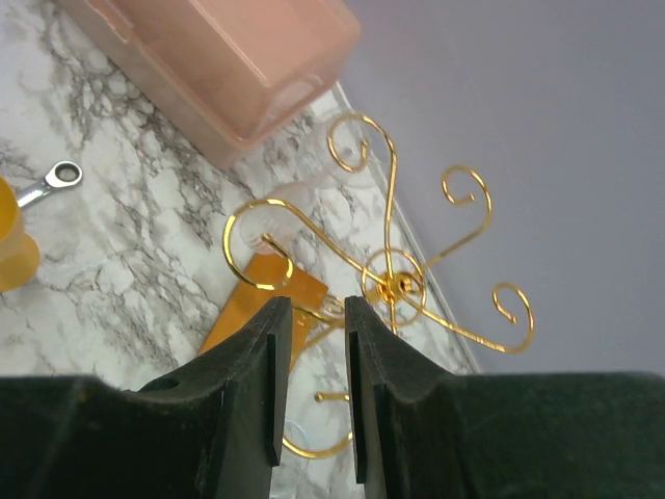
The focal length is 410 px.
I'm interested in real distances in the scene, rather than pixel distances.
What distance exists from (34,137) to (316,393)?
0.488 m

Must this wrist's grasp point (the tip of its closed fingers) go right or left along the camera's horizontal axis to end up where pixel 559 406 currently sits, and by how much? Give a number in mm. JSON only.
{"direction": "right", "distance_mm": 24}

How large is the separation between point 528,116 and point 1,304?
651 mm

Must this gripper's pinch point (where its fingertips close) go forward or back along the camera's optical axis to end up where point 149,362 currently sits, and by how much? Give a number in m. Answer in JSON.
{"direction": "forward", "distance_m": 0.343}

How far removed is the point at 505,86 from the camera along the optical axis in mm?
518

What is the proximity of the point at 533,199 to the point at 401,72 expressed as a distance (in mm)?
279

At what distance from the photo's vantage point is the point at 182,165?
572 mm

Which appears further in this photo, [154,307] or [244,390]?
[154,307]

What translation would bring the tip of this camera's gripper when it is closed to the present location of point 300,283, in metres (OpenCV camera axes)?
(-0.044, 0.026, 0.441)

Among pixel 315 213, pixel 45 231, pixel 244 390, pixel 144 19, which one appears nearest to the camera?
pixel 244 390

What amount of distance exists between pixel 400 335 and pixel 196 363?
2.031 feet

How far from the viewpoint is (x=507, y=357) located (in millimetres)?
696

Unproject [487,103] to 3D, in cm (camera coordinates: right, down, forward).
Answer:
(20.5, -19.9, 54.5)

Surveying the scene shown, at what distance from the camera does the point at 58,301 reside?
463 mm

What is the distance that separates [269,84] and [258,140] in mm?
97

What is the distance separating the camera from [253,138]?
49.9 centimetres

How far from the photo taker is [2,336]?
0.432m

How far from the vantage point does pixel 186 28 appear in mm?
425

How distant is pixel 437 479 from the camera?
0.037m

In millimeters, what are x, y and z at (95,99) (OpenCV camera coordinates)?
(-320, -203, 537)

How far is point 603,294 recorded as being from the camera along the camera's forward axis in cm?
52.5

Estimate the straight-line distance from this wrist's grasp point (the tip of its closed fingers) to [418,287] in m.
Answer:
0.151

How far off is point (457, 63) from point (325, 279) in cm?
36.1

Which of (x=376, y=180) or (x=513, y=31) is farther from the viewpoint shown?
(x=376, y=180)

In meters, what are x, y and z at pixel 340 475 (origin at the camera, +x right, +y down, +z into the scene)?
(0.007, 0.315, 0.571)

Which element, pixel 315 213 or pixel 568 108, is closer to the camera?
pixel 568 108

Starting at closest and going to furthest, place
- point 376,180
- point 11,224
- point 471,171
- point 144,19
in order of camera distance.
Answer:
point 11,224, point 144,19, point 471,171, point 376,180
